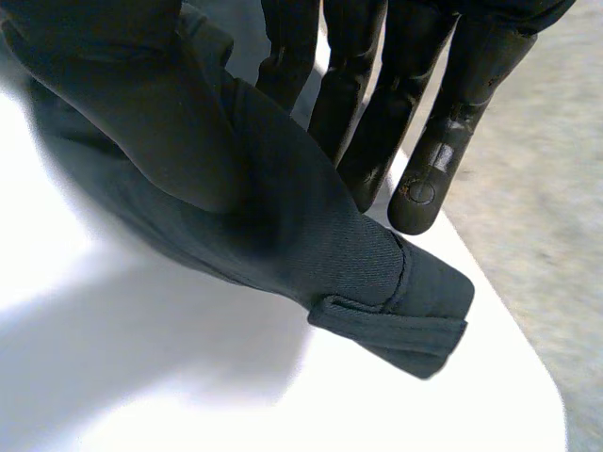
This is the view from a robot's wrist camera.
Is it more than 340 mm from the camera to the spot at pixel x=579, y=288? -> Yes
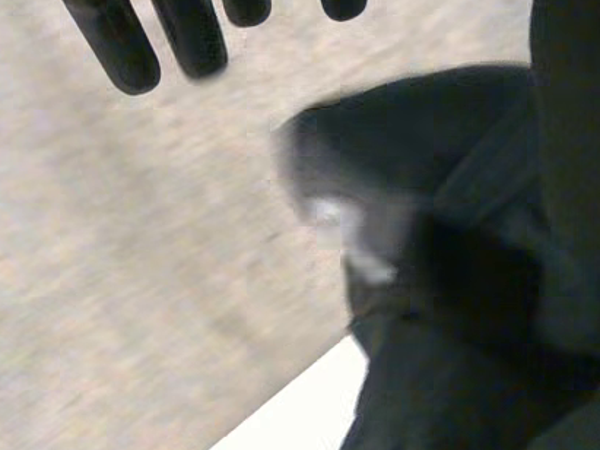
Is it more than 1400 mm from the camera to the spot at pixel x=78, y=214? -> No
